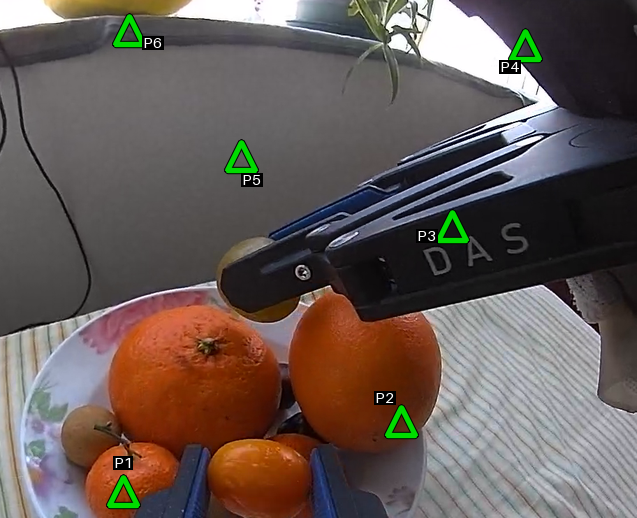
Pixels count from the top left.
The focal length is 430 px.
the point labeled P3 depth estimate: 7.0 centimeters
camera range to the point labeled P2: 14.6 centimeters
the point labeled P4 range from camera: 8.7 centimeters
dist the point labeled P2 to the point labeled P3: 9.9 centimeters
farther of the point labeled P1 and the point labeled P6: the point labeled P6
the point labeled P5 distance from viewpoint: 47.1 centimeters
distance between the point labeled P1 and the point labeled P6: 38.3 centimeters
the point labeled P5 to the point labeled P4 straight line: 41.2 centimeters
